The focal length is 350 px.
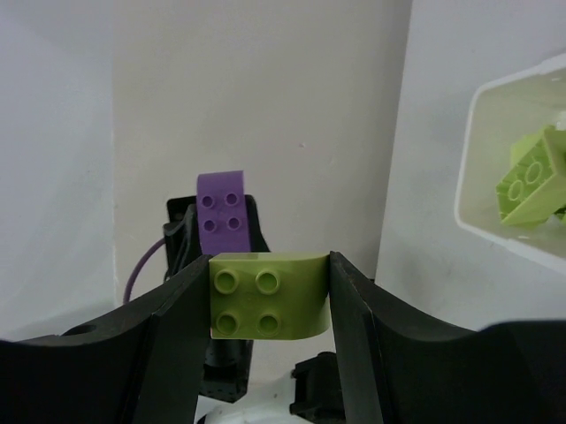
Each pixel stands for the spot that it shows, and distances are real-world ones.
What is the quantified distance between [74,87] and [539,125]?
78.1 centimetres

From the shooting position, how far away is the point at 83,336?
6.5 cm

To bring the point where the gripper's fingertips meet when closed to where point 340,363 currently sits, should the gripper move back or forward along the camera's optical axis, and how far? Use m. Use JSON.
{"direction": "back", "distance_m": 0.030}

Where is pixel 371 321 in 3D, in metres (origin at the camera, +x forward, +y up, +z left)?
(0.078, -0.024, -0.019)

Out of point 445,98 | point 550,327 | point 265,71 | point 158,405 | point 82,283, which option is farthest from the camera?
point 82,283

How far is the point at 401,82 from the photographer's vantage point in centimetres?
68.5

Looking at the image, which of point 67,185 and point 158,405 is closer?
point 158,405

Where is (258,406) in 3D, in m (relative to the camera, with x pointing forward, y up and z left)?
(0.488, -0.271, 0.037)

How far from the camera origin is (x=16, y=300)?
31.32 inches

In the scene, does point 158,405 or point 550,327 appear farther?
point 158,405

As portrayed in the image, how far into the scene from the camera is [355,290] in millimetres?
99

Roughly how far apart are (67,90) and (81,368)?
2.673ft

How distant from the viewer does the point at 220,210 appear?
9.84 inches

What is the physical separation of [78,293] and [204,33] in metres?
0.631

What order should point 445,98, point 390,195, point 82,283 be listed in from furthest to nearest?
point 82,283 > point 390,195 > point 445,98

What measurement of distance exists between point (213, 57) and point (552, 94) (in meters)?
0.597

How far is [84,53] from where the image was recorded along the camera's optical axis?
2.249 ft

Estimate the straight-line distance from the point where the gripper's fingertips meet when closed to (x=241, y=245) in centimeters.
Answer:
10.6

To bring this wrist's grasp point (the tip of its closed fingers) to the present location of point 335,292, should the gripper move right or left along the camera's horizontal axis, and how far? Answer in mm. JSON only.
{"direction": "right", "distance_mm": 24}

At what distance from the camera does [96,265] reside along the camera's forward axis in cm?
77.8

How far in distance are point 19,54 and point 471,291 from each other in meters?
0.879

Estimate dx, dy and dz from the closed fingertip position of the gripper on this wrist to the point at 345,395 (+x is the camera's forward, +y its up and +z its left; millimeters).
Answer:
(-38, -39, -25)

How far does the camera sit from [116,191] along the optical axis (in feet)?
2.397

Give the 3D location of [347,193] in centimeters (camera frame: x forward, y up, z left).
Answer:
(73.1, 4.5, -13.0)

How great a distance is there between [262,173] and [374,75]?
0.294 metres

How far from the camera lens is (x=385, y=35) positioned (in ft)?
2.184

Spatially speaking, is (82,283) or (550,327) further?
(82,283)
